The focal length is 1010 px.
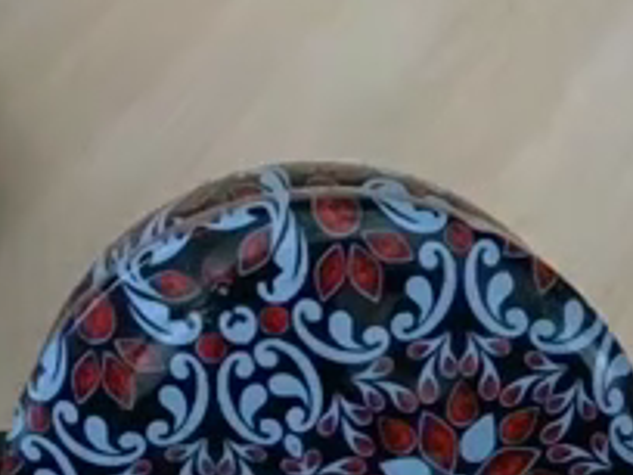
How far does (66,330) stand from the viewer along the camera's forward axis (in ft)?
0.281

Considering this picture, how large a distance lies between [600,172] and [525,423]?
0.088m

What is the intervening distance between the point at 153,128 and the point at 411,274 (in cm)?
8.8

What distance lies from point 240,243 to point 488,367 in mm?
24

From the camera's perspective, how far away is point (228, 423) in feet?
0.285

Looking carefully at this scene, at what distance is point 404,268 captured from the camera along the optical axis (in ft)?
0.285

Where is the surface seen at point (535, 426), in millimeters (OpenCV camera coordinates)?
(19, 17, 90)

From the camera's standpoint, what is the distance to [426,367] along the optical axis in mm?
88

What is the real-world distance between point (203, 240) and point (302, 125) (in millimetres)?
84

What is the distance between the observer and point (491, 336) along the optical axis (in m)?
0.089

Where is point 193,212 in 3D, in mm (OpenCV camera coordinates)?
(-11, -2, 88)

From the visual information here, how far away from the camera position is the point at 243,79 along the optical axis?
0.547ft

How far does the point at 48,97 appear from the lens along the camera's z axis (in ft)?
0.540

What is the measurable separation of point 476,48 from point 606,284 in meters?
0.044

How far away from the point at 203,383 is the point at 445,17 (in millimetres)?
101

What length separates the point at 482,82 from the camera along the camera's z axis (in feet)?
0.554

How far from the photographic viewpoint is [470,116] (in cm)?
16.9

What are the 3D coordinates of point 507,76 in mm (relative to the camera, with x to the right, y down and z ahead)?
(31, -26, 169)
